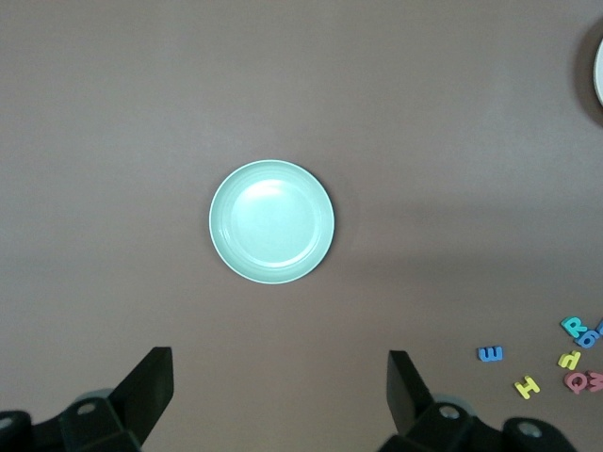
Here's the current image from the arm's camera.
Looking at the image, how far left or right of the fingertips is the plate at pixel x=270, y=212 in cm? Format: JSON Count left as positive.
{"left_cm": 4.5}
What is the forward (approach-axis) distance from the jaw tips to the plate at pixel x=270, y=212 in cm? Format: JSON
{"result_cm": 44.2}
Please tell me how far I should go up or down in the gripper frame to center on the plate at pixel x=270, y=212. Use cm. Format: JSON Use signs: + is up.
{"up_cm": 5.3}
